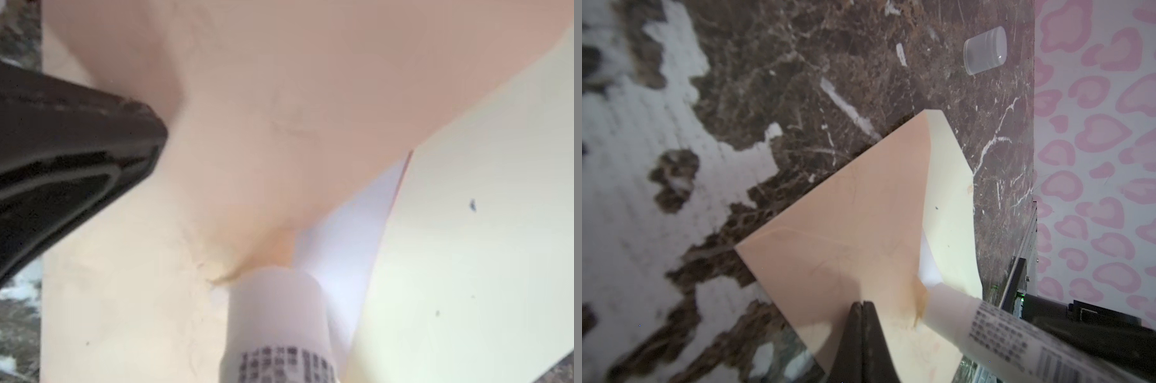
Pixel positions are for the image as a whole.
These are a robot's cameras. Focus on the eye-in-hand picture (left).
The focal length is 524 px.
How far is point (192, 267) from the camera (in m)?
0.139
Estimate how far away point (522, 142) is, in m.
0.130
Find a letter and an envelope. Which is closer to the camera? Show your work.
Letter: pixel (361, 231), depth ~ 13.8 cm
Envelope: pixel (259, 30), depth ~ 11.1 cm
Compare the depths: 11.1 < 13.8
Answer: envelope
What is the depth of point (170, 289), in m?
0.142
